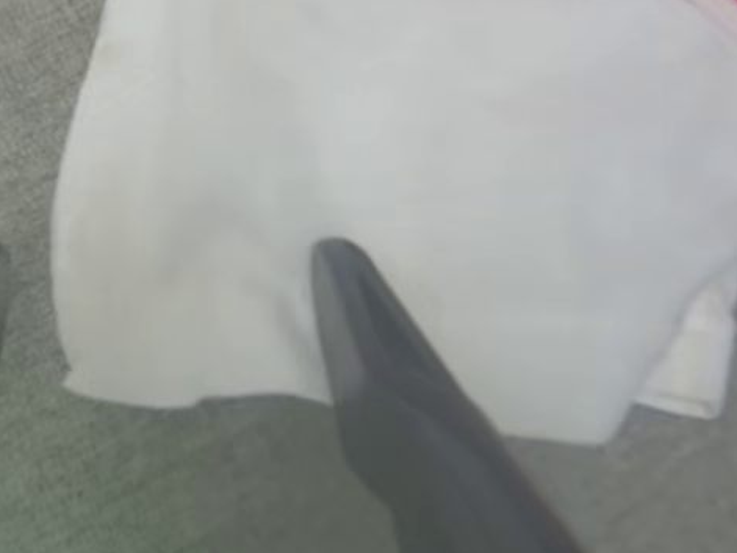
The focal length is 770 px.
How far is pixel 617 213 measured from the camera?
121mm

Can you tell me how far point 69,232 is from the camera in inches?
4.46

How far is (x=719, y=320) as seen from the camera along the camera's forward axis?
14.0 cm

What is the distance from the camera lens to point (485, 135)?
119 millimetres

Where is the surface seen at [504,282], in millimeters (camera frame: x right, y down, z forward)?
(19, 1, 119)

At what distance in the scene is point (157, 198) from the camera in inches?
4.47

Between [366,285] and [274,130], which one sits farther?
[274,130]

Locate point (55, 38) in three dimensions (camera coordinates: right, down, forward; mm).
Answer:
(-54, -42, 124)

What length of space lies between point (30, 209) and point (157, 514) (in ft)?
0.18

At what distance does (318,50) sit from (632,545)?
9.6cm

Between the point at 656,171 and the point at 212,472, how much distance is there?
82mm

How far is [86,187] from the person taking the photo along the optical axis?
115mm

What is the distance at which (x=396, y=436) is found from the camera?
81mm

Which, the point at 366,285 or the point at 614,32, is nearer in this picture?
the point at 366,285

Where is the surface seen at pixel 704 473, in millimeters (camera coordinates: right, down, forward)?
(54, 32, 145)

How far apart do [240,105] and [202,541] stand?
69mm

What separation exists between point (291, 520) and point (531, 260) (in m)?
0.06

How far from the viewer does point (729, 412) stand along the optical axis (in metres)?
0.15

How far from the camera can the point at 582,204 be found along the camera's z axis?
4.74 inches

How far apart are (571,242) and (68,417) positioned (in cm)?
8.2
